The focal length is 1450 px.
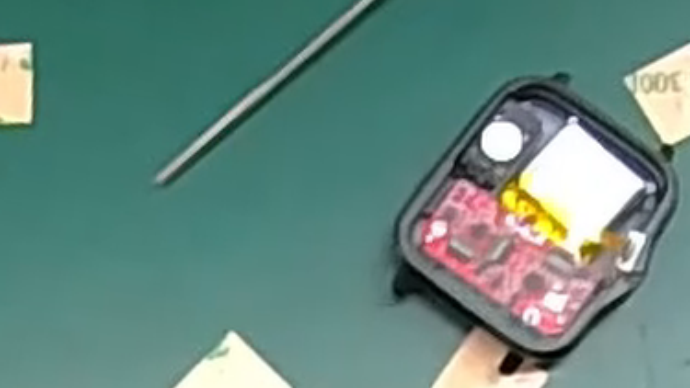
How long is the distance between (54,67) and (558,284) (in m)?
0.101

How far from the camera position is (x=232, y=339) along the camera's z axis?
254mm

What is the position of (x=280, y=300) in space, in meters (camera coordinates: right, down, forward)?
(-0.011, 0.019, 0.256)

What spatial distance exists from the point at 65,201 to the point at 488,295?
0.254 feet

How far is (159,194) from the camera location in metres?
0.262

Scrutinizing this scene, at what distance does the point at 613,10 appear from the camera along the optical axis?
27.0cm

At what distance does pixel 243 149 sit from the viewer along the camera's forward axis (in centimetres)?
26.4

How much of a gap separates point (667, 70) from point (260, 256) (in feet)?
0.270

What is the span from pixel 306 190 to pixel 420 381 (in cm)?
4.0

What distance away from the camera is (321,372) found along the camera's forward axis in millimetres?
252

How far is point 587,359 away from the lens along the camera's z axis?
0.251 m

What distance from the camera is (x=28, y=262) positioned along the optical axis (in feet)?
0.851

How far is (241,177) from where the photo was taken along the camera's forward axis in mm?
262

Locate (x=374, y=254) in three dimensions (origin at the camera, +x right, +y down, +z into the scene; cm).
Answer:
(0.5, 1.1, 25.6)

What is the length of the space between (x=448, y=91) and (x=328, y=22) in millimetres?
26

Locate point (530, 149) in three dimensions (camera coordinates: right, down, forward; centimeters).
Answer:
(3.3, -0.8, 25.4)

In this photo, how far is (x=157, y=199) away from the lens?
0.262m
